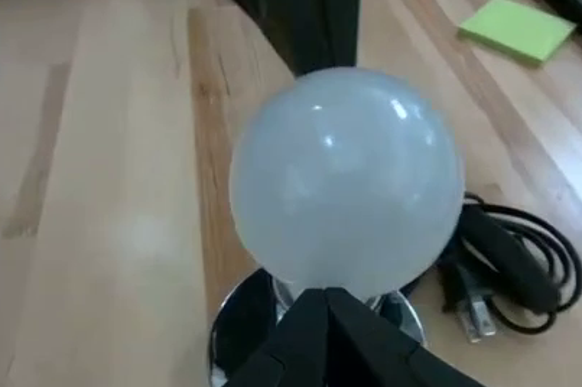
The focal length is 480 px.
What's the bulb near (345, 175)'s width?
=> approx. 0.055 m
